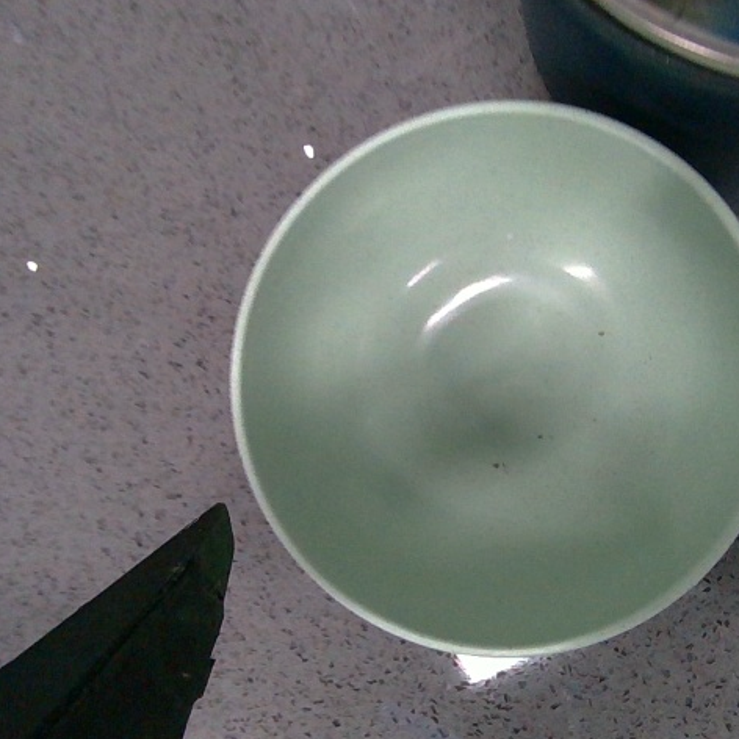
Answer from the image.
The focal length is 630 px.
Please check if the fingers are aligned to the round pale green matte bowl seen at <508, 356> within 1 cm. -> No.
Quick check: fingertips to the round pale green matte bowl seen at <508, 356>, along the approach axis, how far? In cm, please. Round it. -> ~10 cm.
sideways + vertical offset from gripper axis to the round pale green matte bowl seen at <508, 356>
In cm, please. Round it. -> Right by 2 cm / down by 2 cm.
